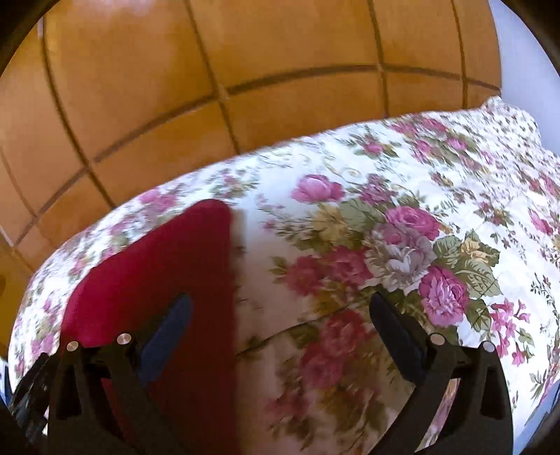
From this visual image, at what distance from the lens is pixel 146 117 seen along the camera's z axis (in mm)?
317

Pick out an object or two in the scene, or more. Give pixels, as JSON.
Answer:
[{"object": "cloth", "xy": [157, 273]}]

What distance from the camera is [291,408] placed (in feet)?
0.326

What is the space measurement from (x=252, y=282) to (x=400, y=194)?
0.186 meters

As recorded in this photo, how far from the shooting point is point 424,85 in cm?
37.8

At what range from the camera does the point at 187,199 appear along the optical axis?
29.5 centimetres

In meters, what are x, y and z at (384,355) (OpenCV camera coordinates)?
(0.068, 0.079, 0.110)

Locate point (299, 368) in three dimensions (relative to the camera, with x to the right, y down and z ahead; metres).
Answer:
(0.013, 0.087, 0.118)

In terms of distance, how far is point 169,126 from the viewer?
0.349 m

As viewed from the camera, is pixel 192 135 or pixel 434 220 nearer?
pixel 434 220

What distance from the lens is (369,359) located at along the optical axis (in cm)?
11.1

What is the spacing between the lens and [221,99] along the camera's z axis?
13.60 inches

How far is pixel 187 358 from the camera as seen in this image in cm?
12.5

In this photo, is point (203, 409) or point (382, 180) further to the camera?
point (382, 180)

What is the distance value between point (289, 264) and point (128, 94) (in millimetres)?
430

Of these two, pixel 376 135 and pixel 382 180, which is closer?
pixel 382 180

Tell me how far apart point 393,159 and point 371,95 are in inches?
10.03

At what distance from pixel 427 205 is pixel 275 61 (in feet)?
1.206
